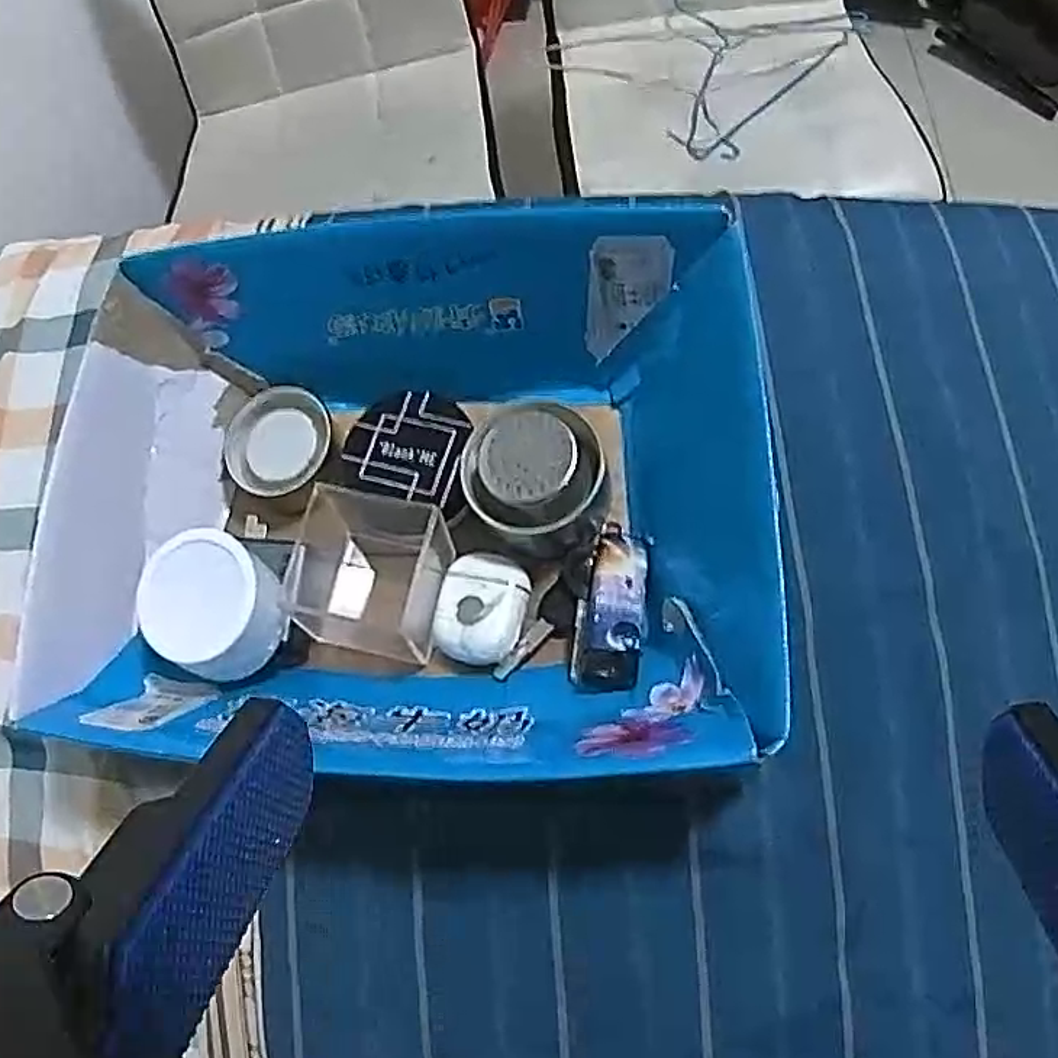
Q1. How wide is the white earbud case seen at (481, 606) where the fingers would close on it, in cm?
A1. The breadth of the white earbud case seen at (481, 606) is about 4.5 centimetres.

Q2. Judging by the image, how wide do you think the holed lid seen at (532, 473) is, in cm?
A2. To fit around the holed lid seen at (532, 473), the fingers should spread 6.9 centimetres.

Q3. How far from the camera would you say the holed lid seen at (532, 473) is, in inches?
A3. Measured from the camera, the holed lid seen at (532, 473) is 15.9 inches away.

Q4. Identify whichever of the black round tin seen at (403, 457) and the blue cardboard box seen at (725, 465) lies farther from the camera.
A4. Between the blue cardboard box seen at (725, 465) and the black round tin seen at (403, 457), the one that lies farther from the camera is the black round tin.

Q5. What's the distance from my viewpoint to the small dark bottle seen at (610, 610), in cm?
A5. The small dark bottle seen at (610, 610) lies at roughly 39.8 centimetres from the camera.

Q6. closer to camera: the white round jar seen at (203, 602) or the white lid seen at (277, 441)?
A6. Of the white round jar seen at (203, 602) and the white lid seen at (277, 441), the shallower in depth is the white round jar.

